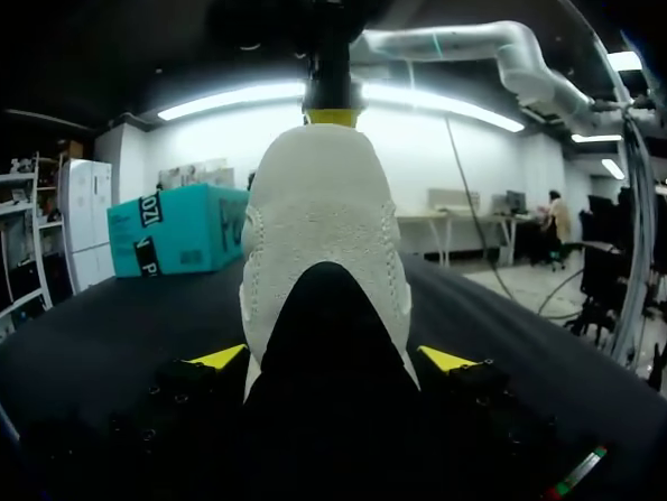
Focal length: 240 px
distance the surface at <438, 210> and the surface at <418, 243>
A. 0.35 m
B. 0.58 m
B. 0.58 m
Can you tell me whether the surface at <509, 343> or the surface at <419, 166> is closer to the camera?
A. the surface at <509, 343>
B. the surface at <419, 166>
A. the surface at <509, 343>
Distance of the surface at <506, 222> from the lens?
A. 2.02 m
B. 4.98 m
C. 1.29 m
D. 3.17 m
D. 3.17 m
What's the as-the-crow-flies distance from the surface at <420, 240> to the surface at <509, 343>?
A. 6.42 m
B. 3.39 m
B. 3.39 m
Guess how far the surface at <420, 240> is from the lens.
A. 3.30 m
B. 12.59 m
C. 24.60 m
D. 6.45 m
A. 3.30 m
